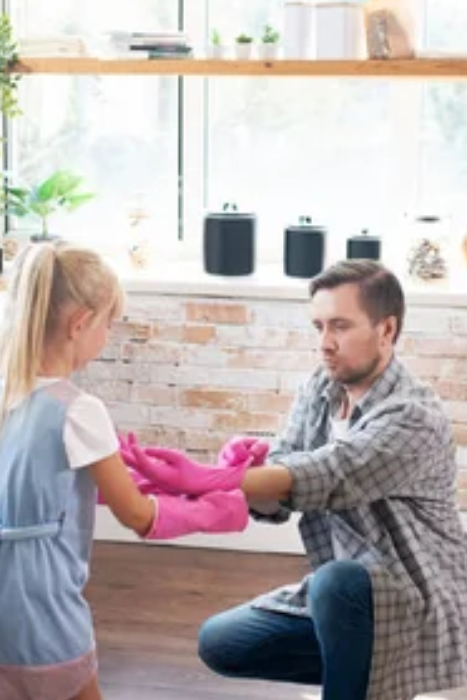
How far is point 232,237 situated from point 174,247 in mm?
387

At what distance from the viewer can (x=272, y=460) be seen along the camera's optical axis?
9.05ft

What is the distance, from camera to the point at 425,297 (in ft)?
13.2

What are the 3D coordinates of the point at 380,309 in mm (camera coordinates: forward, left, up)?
(2754, -284, 78)

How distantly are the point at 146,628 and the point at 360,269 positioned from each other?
1369mm

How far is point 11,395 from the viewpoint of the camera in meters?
2.30

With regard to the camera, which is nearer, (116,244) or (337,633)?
(337,633)

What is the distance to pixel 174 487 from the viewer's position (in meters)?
2.61

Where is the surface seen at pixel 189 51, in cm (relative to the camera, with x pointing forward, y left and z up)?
(424, 13, 89)

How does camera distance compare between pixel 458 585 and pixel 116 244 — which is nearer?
pixel 458 585

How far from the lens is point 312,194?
451 cm

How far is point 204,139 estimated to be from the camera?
455cm

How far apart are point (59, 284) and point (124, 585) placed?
187 cm

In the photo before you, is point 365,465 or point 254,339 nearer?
point 365,465

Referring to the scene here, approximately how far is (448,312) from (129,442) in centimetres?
164

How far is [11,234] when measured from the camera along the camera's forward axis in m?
4.47

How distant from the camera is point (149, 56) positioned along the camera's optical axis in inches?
166

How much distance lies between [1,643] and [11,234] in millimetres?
2296

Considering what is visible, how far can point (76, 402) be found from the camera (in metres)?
2.32

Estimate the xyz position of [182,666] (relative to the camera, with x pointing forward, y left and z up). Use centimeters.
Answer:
(346, 12, -76)

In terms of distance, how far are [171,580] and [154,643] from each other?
0.45 metres
